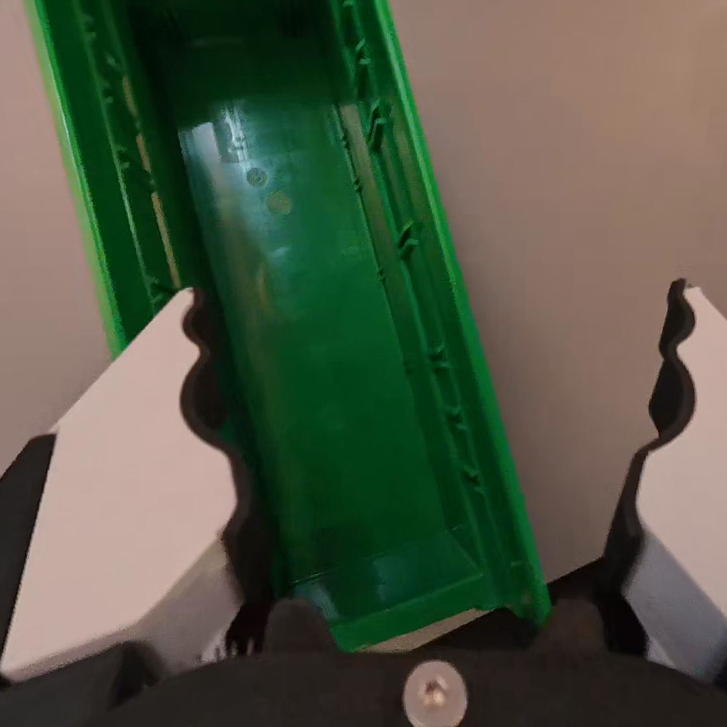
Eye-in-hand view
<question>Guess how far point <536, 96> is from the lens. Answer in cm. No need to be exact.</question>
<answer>about 32 centimetres</answer>
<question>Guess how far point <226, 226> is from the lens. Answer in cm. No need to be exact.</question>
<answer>about 27 centimetres</answer>
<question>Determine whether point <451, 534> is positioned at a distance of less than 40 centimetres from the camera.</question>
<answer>yes</answer>
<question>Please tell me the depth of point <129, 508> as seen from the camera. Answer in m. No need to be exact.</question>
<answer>about 0.08 metres</answer>
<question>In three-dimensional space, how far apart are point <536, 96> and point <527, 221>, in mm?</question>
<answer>about 84 millimetres</answer>
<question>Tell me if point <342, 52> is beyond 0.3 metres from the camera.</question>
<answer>no</answer>
